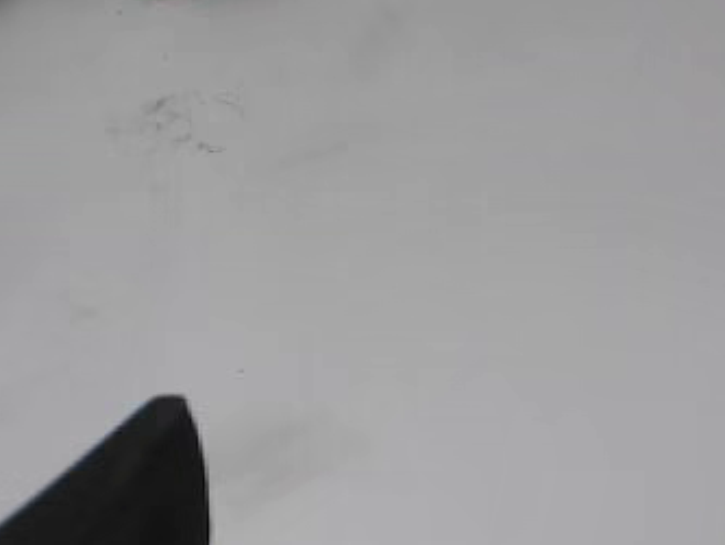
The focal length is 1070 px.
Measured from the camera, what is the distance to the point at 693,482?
0.346 m

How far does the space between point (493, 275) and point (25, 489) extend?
7.27 inches

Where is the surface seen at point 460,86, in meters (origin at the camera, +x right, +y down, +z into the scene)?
(0.044, -0.084, 0.479)

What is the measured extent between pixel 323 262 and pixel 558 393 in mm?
113

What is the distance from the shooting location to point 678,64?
1.516 ft

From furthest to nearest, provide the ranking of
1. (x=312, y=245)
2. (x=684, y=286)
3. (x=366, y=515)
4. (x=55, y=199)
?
(x=55, y=199), (x=312, y=245), (x=684, y=286), (x=366, y=515)

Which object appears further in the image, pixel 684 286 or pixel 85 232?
pixel 85 232

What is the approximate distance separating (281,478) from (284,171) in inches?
5.74

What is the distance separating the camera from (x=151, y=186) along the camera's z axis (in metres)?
0.477

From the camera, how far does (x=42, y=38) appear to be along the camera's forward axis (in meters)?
0.554

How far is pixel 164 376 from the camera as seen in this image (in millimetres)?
414

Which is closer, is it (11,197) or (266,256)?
(266,256)

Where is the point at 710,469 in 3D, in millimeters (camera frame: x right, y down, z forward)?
(116, 66, 348)

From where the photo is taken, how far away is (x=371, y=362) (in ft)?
1.311

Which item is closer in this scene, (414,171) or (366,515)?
(366,515)

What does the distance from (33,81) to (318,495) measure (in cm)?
27.2

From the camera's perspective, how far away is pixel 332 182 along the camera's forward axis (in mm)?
458

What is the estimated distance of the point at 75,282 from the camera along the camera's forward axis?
1.482 ft

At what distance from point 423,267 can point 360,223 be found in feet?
0.121

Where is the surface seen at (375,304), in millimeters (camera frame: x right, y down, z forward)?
(5, 12, 415)

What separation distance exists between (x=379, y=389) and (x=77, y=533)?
30.3 centimetres

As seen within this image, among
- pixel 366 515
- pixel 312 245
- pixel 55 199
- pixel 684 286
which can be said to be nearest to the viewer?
pixel 366 515

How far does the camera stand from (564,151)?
17.49 inches
